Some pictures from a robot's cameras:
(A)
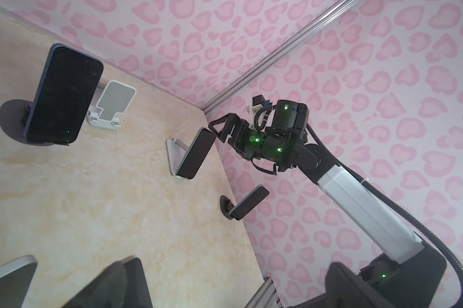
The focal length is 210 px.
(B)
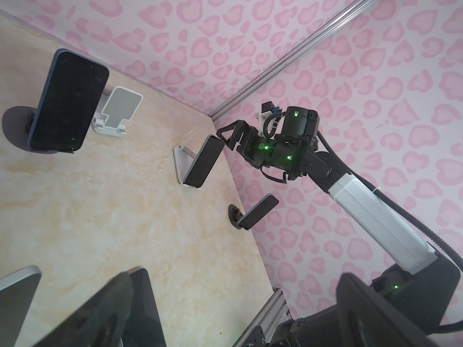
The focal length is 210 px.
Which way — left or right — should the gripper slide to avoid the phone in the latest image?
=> right
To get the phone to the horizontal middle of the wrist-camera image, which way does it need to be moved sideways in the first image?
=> right
